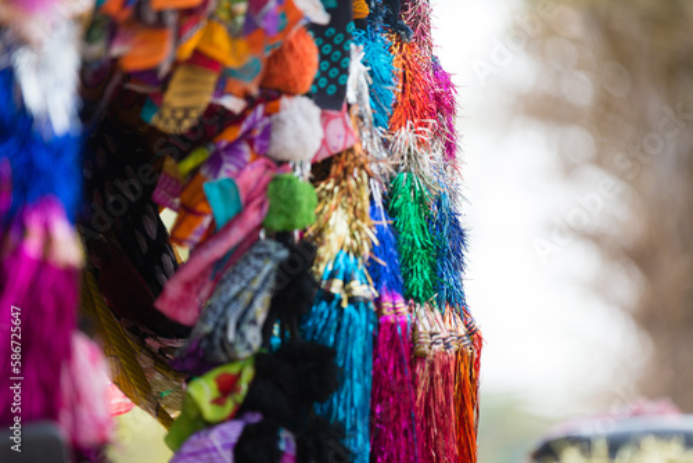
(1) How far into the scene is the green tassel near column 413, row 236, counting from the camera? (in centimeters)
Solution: 66.7 centimeters
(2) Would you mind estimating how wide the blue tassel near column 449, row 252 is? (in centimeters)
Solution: 2.1 centimeters
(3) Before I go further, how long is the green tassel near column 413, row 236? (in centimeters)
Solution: 9.1 centimeters
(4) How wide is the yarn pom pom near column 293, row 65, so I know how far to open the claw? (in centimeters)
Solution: 3.8 centimeters
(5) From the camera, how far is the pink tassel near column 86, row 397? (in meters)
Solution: 0.491 meters
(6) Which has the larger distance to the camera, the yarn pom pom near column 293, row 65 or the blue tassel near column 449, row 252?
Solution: the blue tassel
